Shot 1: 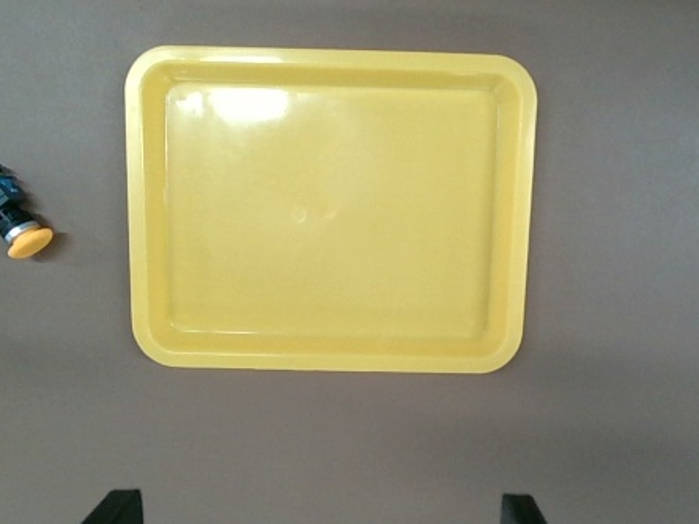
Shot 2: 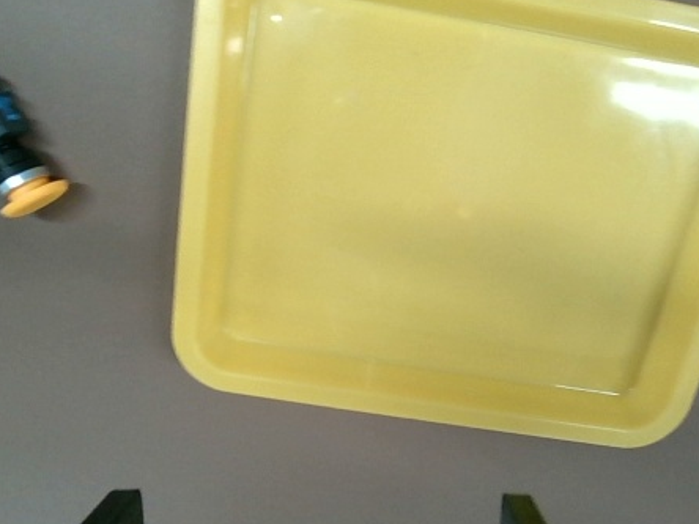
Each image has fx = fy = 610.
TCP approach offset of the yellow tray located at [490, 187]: 22.2 cm
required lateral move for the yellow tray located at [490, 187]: right
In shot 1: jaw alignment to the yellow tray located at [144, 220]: 17.2 cm left; 7.3 cm up
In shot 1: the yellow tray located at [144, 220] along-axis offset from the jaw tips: 35.5 cm
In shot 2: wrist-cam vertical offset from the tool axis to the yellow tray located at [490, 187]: 9.5 cm up
